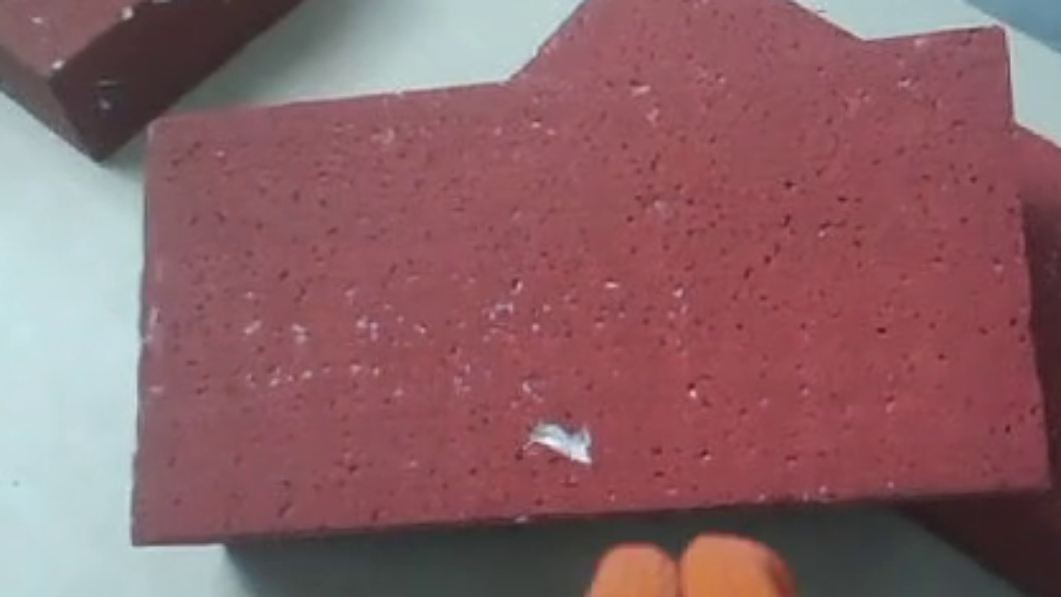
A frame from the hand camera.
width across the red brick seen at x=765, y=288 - 11 cm
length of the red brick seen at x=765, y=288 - 24 cm
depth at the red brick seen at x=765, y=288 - 32 cm
